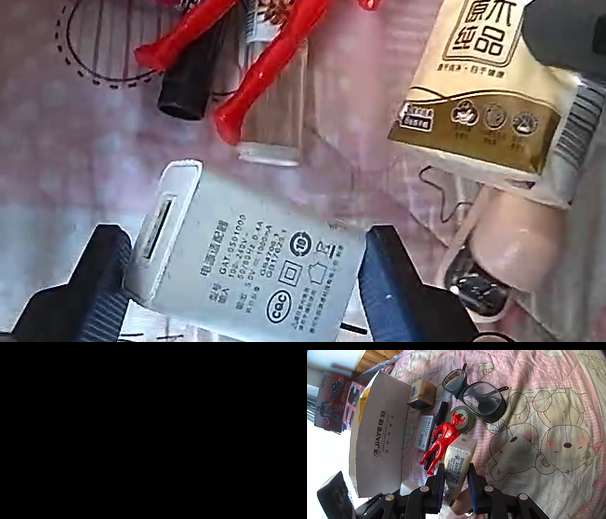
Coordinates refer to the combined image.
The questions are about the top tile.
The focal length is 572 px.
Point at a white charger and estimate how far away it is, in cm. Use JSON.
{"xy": [244, 264], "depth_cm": 10.4}
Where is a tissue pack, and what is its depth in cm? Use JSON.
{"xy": [501, 55], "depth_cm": 13.4}
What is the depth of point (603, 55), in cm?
11.3
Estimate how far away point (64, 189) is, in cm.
15.1
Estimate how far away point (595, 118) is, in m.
0.12
